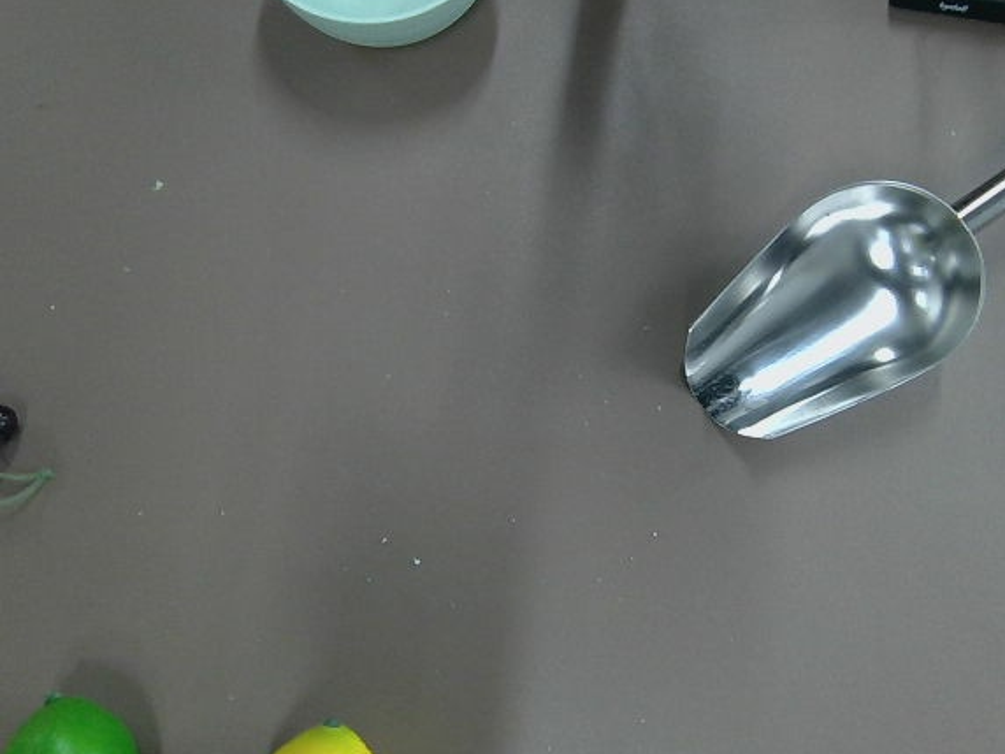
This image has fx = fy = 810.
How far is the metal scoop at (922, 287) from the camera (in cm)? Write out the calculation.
Real size: about 8.9 cm
Opposite edges: (875, 182), (950, 350)
Size in the image = sqrt((950 - 875)^2 + (350 - 182)^2) = 184 px
Depth = focal length * real size / size in the image = 810 * 8.9 / 184 = 39.2 cm
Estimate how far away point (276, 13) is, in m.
0.463
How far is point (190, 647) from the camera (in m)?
0.393
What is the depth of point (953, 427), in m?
0.413
